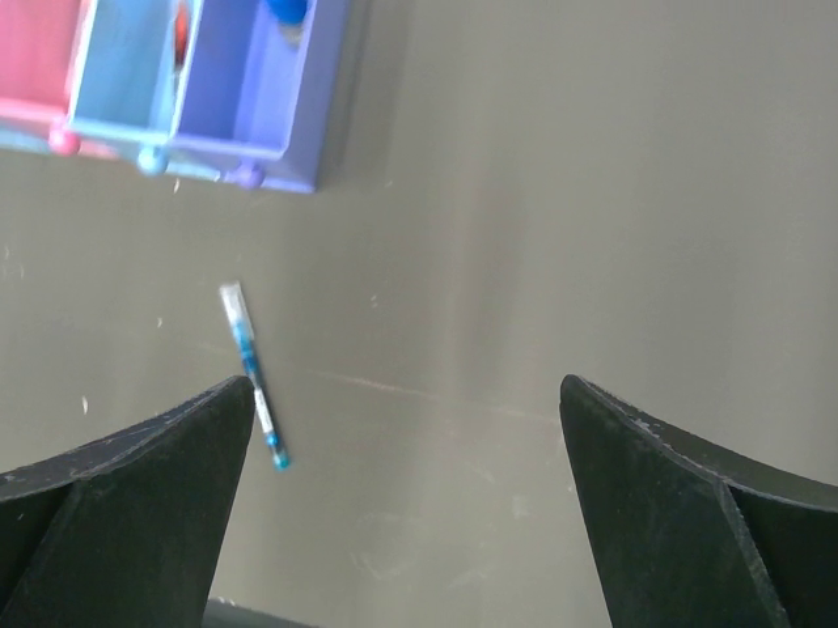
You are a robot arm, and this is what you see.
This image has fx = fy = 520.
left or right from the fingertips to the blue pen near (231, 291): left
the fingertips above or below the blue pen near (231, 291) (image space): below
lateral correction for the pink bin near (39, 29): 10.7 inches to the left
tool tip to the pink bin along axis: 12.7 inches
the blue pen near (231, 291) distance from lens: 15.2 inches
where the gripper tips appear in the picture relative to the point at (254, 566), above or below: above
